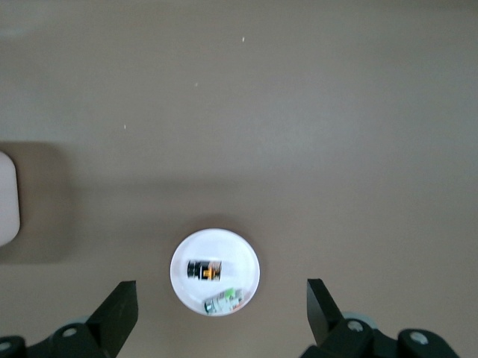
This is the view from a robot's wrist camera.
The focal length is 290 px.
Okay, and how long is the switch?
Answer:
70 mm
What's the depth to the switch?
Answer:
589 mm
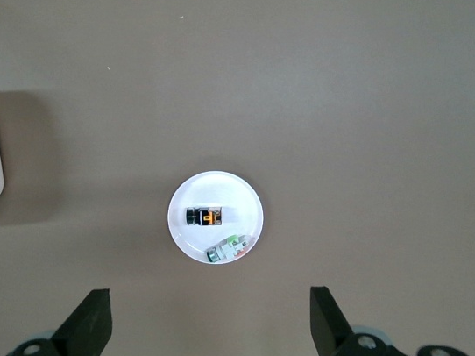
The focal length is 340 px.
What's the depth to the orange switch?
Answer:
648 mm
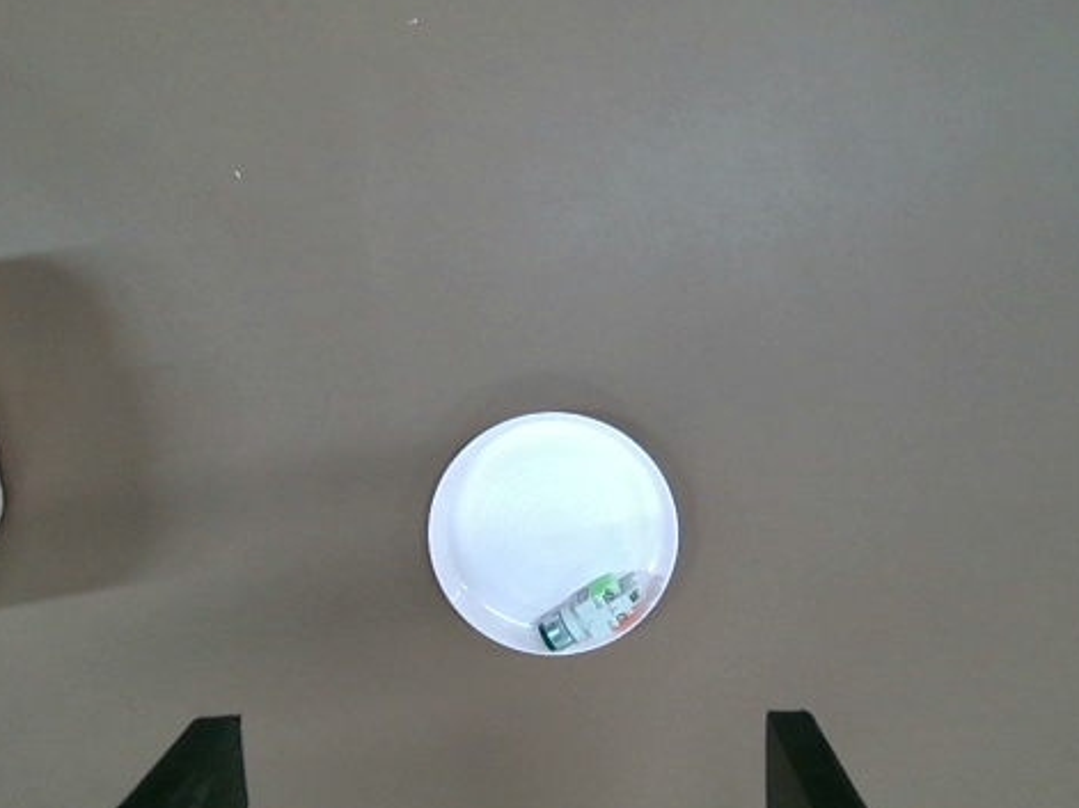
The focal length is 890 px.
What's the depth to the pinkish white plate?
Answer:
664 mm
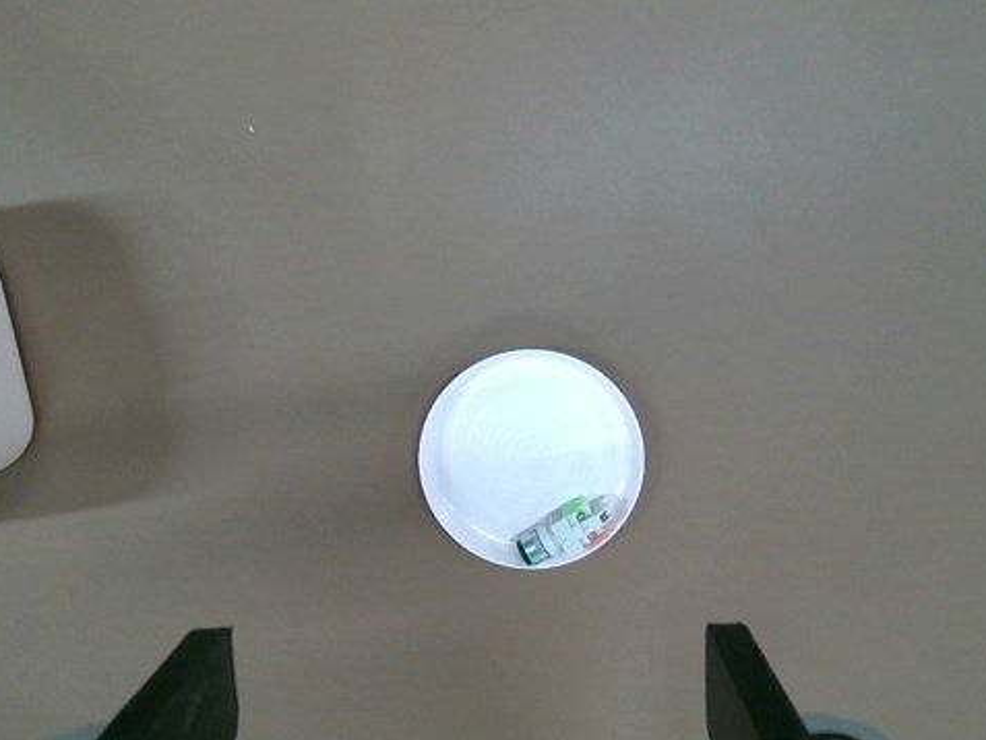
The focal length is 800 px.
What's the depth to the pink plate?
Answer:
663 mm
